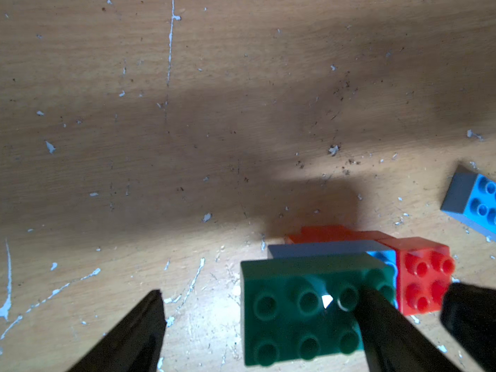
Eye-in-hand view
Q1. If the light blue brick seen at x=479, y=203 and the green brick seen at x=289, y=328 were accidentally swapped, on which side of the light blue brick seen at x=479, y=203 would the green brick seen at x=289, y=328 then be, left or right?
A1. Right.

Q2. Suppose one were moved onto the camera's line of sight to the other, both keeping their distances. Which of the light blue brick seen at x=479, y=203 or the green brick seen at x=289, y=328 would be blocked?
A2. The light blue brick.

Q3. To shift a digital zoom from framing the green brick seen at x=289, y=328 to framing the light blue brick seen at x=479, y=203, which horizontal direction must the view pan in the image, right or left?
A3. Right.

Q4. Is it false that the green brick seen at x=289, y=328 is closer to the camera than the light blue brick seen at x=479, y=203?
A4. No.

